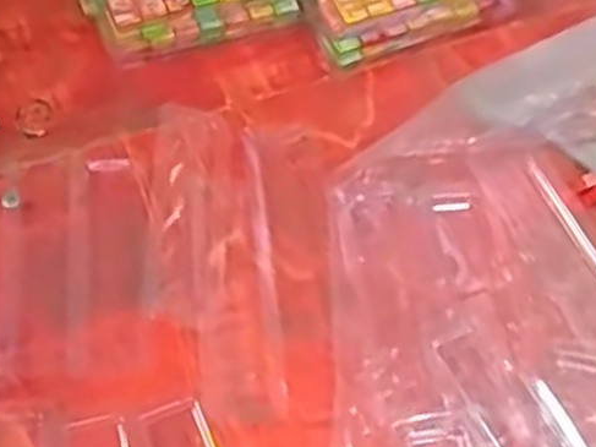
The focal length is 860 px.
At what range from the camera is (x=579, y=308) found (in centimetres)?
50.6

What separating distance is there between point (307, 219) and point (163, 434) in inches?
5.79

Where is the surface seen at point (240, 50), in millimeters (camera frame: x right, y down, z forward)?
(-40, -115, 564)

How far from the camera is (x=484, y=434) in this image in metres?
0.47

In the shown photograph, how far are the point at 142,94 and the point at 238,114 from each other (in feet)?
0.20

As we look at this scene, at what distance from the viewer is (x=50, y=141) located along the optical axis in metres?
0.52

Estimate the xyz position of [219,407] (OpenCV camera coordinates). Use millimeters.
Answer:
(-42, 93, 452)

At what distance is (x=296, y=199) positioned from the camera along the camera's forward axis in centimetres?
51.3

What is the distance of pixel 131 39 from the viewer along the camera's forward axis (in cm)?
53.7

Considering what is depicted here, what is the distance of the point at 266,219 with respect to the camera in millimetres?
504

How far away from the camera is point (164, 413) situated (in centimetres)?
44.6

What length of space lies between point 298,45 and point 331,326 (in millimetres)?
195

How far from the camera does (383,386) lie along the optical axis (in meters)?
0.47

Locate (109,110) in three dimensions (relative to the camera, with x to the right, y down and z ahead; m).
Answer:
(-0.119, -0.071, 0.528)

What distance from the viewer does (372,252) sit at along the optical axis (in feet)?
1.66

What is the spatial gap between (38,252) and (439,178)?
9.43 inches

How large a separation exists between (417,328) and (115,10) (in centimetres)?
26.3
